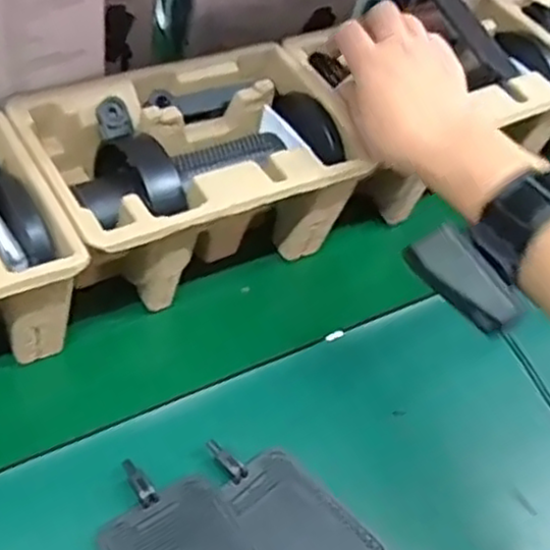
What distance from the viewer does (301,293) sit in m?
0.60

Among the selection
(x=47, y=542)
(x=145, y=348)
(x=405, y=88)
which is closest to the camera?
(x=47, y=542)

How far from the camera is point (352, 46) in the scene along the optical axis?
1.674 ft

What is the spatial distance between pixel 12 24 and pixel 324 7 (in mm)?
307

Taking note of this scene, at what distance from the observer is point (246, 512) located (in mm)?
428

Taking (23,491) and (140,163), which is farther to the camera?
(140,163)

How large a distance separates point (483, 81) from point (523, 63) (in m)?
0.08

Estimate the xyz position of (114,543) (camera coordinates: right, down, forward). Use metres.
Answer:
(-0.093, 0.157, 0.402)

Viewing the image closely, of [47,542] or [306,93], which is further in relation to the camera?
[306,93]

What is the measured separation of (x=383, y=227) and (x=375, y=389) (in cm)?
16.1

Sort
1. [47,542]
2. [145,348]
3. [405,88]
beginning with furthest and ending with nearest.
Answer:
[145,348] → [405,88] → [47,542]

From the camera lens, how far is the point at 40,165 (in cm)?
44.7

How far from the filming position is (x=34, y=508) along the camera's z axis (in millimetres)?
432

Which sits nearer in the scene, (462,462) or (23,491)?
(23,491)

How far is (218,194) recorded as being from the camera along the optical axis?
46.7 centimetres

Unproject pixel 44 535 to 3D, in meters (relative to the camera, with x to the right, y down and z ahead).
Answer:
(-0.144, 0.163, 0.425)

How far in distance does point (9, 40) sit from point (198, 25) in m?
0.23

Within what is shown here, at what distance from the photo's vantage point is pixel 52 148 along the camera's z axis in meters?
0.50

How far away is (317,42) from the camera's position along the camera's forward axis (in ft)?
1.99

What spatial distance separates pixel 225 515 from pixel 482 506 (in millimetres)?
189

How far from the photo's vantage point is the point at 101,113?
0.50 meters

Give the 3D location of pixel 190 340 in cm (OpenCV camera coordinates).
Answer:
(-6.5, 5.1, 54.7)
